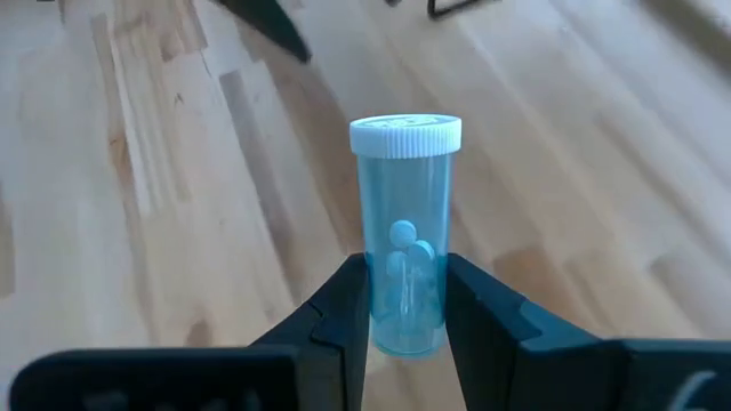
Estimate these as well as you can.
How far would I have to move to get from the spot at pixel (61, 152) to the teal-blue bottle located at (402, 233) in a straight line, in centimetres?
34.7

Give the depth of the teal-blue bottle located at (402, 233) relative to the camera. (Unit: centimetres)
9.2

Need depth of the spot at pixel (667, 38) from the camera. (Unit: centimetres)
31.8

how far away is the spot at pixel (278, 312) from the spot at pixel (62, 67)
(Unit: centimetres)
32.2

